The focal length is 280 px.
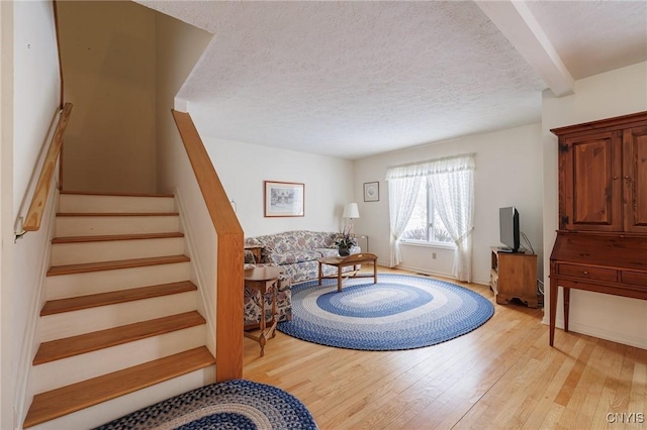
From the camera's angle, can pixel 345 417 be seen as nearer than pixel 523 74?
Yes

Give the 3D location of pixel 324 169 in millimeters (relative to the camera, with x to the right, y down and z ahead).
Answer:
(11, -1004, 6094)

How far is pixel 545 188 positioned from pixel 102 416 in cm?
387

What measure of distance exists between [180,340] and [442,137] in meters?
4.62

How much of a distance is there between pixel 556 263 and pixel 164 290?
3132 millimetres

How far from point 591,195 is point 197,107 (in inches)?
158

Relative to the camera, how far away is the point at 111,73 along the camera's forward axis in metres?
3.51

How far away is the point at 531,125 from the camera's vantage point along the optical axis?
398 centimetres

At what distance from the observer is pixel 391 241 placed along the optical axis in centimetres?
570

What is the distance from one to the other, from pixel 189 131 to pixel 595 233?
3573 mm

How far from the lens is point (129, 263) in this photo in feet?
6.34

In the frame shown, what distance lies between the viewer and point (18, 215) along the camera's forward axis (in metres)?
1.21

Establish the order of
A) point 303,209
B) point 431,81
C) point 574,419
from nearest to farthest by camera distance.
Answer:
point 574,419 → point 431,81 → point 303,209

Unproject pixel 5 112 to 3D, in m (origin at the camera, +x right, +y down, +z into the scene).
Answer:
(-1.14, -0.37, 1.00)

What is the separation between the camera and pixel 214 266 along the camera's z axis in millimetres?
1677

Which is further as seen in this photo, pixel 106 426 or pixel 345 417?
pixel 345 417

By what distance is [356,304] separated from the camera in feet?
11.4

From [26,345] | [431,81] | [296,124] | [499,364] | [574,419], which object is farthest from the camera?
[296,124]

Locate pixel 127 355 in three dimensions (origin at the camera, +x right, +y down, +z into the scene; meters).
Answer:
(-1.10, 0.79, 1.56)

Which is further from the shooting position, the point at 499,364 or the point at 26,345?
the point at 499,364

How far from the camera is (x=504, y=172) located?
4.25 metres

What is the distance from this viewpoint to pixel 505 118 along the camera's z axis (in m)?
3.73

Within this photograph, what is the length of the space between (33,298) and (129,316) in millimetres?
465
